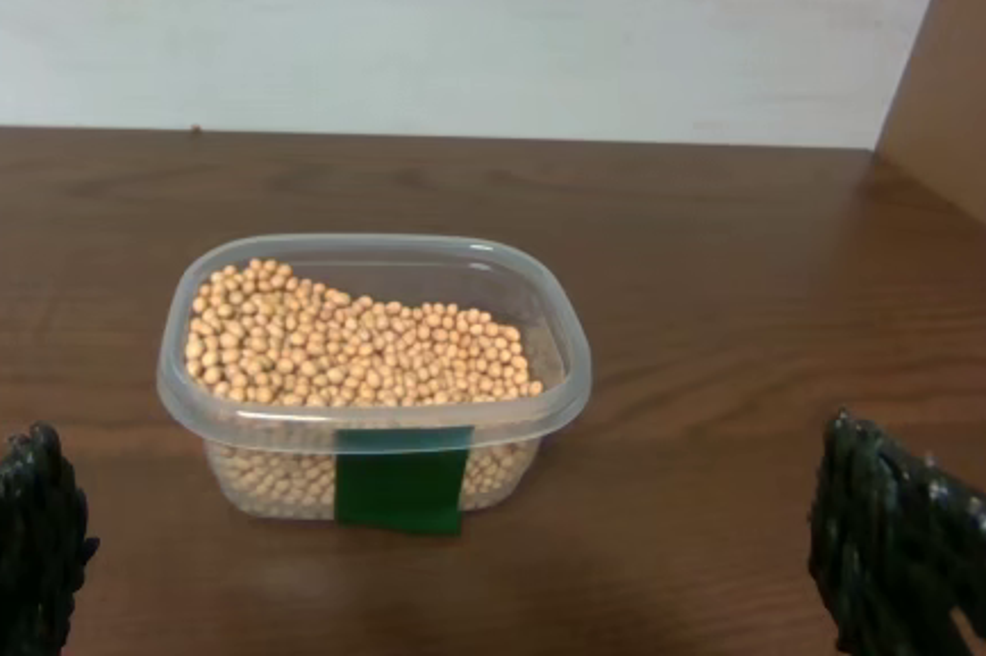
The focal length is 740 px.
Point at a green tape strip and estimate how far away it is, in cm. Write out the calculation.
Location: (400, 486)
Edge pixels: (336, 472), (460, 481)
Size in pixels = √((460 - 336)² + (481 - 472)²) = 124 px
Physical size ≈ 4.5 cm
Depth = focal length × physical size / size in pixels = 740 × 4.5 / 124 = 26.9 cm
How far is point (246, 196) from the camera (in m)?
0.51
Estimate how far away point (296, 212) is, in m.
0.49
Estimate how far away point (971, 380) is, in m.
0.41
